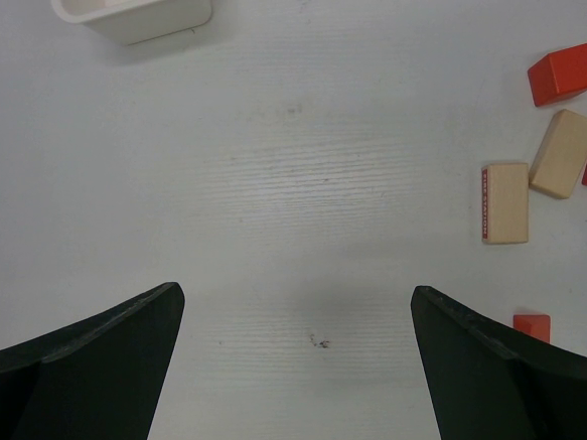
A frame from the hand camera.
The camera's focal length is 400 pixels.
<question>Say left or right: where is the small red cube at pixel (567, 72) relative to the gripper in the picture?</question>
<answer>Right.</answer>
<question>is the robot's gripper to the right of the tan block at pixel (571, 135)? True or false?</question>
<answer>False.</answer>
